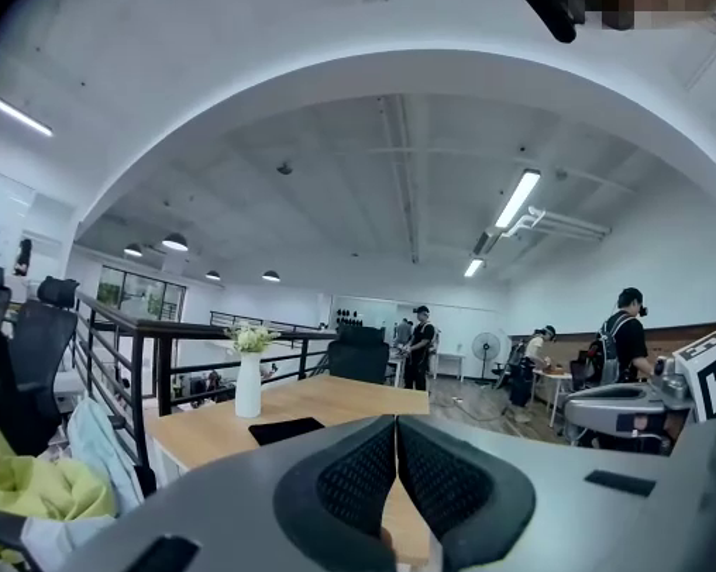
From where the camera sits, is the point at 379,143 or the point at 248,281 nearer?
the point at 379,143

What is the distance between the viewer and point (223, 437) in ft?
1.587

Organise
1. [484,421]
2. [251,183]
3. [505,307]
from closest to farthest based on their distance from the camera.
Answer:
[484,421] → [251,183] → [505,307]

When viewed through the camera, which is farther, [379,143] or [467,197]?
[467,197]

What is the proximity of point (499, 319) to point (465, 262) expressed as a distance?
1.950 meters

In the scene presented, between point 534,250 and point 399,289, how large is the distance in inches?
142.55

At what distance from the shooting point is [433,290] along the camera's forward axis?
19.234 ft

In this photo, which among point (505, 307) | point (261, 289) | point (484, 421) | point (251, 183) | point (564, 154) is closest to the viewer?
point (564, 154)

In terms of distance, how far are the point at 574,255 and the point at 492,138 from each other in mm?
2677

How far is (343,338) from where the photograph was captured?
1.691 m

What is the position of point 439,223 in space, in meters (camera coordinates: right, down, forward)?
(1.626, -1.325, 4.130)

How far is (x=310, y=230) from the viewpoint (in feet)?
18.730

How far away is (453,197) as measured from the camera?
3253mm

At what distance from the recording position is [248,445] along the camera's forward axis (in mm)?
473

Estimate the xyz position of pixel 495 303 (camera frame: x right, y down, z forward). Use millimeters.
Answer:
(3978, 443, 5393)

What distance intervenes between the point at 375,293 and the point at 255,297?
379.5 cm

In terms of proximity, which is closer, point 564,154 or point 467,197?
point 564,154

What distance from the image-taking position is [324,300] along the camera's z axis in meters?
6.205

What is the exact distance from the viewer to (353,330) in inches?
68.28

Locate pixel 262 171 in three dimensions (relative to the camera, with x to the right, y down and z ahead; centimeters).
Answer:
(-171.7, -205.0, 355.2)

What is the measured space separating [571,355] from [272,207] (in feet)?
21.925

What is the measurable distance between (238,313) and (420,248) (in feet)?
19.583

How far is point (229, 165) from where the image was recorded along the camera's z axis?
11.069 feet
